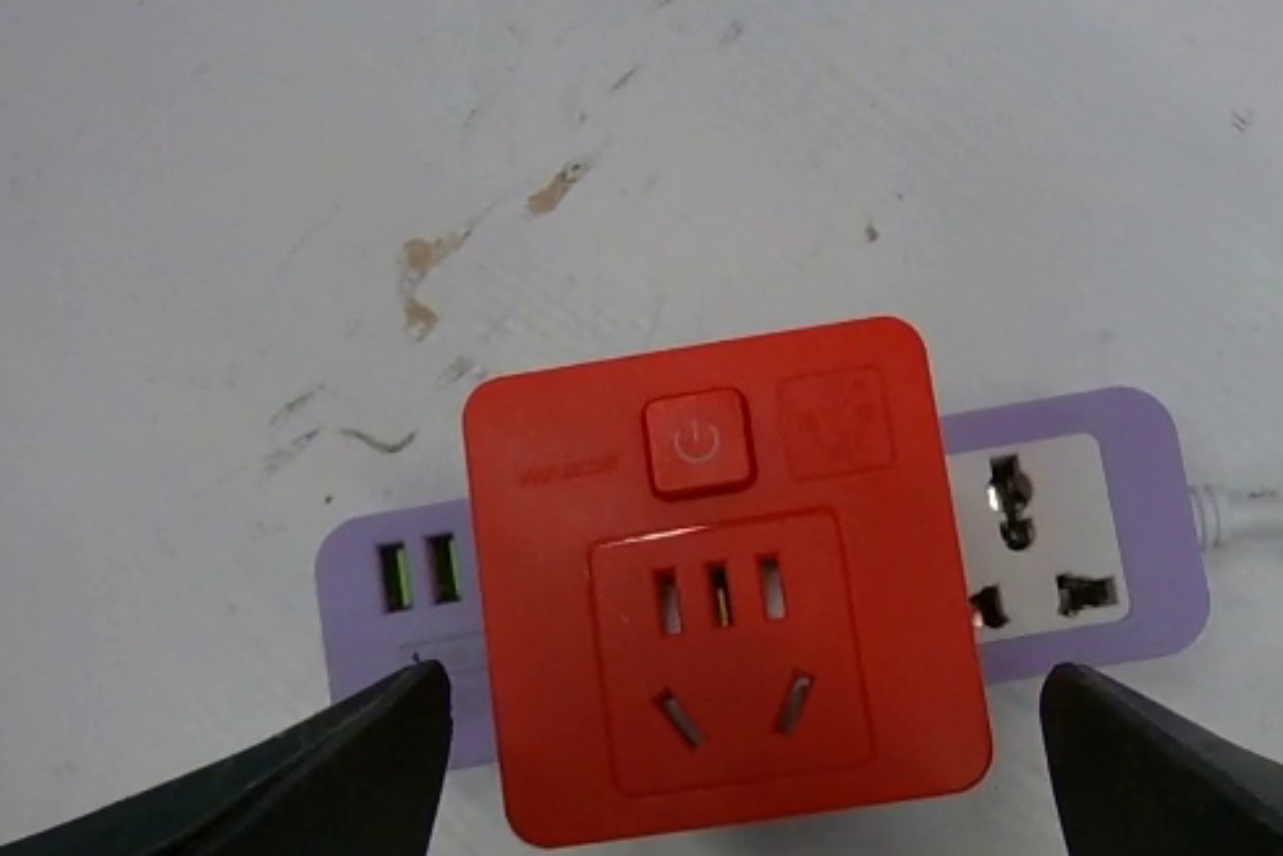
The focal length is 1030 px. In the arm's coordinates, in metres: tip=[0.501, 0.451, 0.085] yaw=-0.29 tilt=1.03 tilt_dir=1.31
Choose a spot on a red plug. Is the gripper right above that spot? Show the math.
Red plug: at (721, 577)
Going straight down, the gripper lands at: (744, 689)
Offset right in the image ~ -0.002 m
Offset up in the image ~ 0.013 m
Image right, in the arm's axes = (cos(yaw), sin(yaw)) = (cos(-0.29), sin(-0.29)) = (0.958, -0.286)
Image up, in the arm's axes = (-sin(yaw), cos(yaw)) = (0.286, 0.958)
Move = offset right * image right + offset up * image up = -0.002 * (0.958, -0.286) + 0.013 * (0.286, 0.958) = (0.002, 0.013) m
Goal = tip + move = (0.501, 0.451) + (0.002, 0.013) = (0.503, 0.464) m
Distance to move = sqrt(0.002**2 + 0.013**2) = 0.013 m
Lined up (within 0.02 m)? 0.013 < 0.02, so yes
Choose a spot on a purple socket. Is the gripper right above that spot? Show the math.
Purple socket: at (1074, 537)
Going straight down, the gripper lands at: (744, 689)
Offset right in the image ~ 0.056 m
Offset up in the image ~ 0.027 m
Image right, in the arm's axes = (cos(yaw), sin(yaw)) = (cos(-0.29), sin(-0.29)) = (0.958, -0.286)
Image up, in the arm's axes = (-sin(yaw), cos(yaw)) = (0.286, 0.958)
Move = offset right * image right + offset up * image up = 0.056 * (0.958, -0.286) + 0.027 * (0.286, 0.958) = (0.061, 0.010) m
Goal = tip + move = (0.501, 0.451) + (0.061, 0.010) = (0.562, 0.461) m
Distance to move = sqrt(0.061**2 + 0.010**2) = 0.062 m
Lined up (within 0.02 m)? 0.062 >= 0.02, so no
